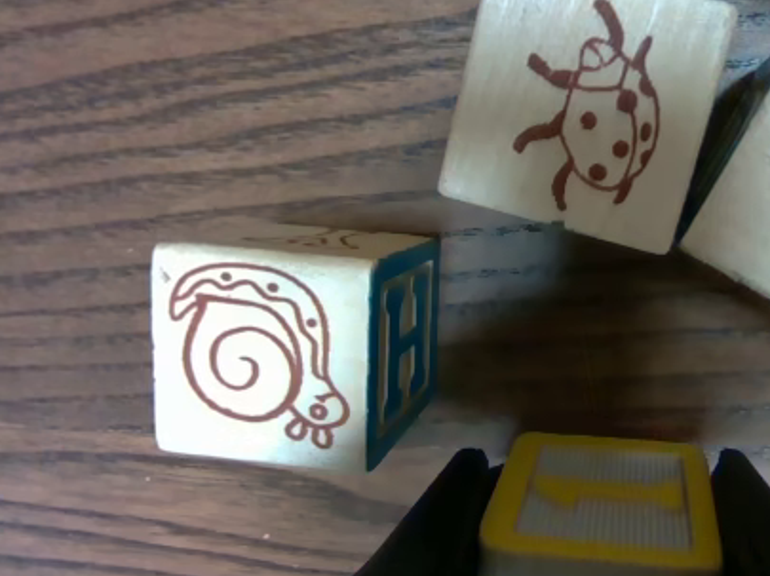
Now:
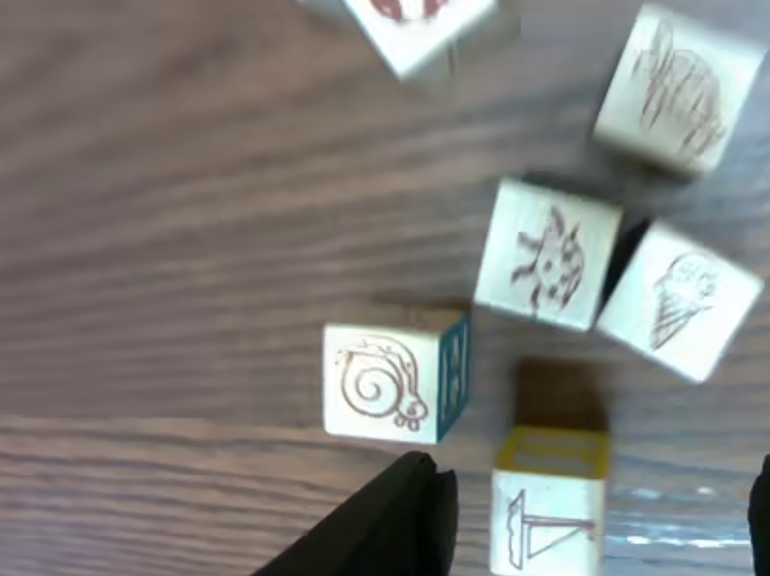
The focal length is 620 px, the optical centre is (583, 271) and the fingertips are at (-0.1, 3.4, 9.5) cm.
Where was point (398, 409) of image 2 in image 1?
[292, 408]
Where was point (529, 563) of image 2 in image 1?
out of view
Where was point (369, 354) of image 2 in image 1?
[237, 301]
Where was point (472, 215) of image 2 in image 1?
[445, 75]
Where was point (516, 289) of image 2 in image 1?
[522, 172]
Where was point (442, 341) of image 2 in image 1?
[378, 278]
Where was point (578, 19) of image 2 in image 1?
out of view
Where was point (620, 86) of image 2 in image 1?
out of view
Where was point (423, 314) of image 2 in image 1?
[352, 238]
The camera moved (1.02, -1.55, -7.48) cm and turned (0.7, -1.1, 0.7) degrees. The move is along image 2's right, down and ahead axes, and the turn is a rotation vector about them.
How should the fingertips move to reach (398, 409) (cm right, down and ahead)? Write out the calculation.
In image 1: (292, 408)
Lens distortion: small
Corrected for the turn = (292, 408) rotated by (-0.7, 1.1, -0.7) degrees = (307, 418)
Disparity in x = 307 - 398 = -91 px
Pixels from centre = 307 - 583 = -276 px
Depth = (focal length × move right - pixels from centre × move ahead) / disparity = (620 × 1.02 - (-276) × (-7.48)) / (-91) = (632.4 - 2064.48) / (-91) = -1432.08 / (-91) = 15.7 cm
Right of the camera = (x - centre x) × depth / focal length = (398 - 583) × 15.7 / 620 = -4.7 cm
Down from the camera = (y - centre y) × depth / focal length = (409 - 271) × 15.7 / 620 = 3.5 cm
From the fingertips = (right, down, depth) - fingertips = (-4.7, 3.5, 15.7) - (-0.1, 3.4, 9.5) = (-4.6, 0.1, 6.2) cm
Would the fingertips close on that exact spot? no
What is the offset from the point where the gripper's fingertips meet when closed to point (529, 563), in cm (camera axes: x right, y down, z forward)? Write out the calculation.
In image 1: out of view, so can't triangulate
Estimated depth ≈ 16.0 cm
Right of the camera = (x - centre x) × depth / focal length = (529 - 583) × 16.0 / 620 = -1.4 cm
Down from the camera = (y - centre y) × depth / focal length = (563 - 271) × 16.0 / 620 = 7.5 cm
From the fingertips = (right, down, depth) - fingertips = (-1.4, 7.5, 16.0) - (-0.1, 3.4, 9.5) = (-1.3, 4.1, 6.5) cm
Would the fingertips close on that exact spot? no
